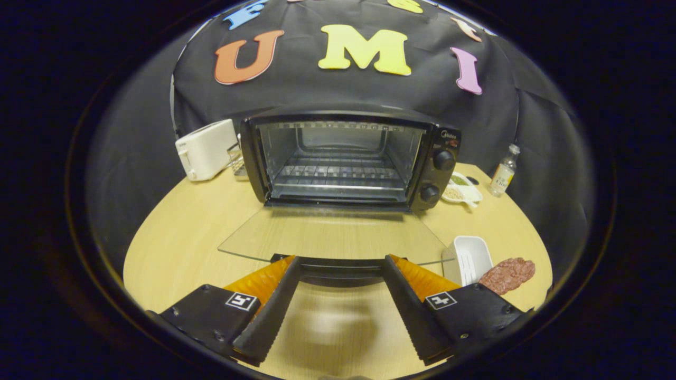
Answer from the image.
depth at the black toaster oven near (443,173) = 25.1 centimetres
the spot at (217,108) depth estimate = 47.3 centimetres
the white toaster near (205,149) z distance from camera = 34.8 centimetres
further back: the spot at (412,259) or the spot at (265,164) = the spot at (265,164)
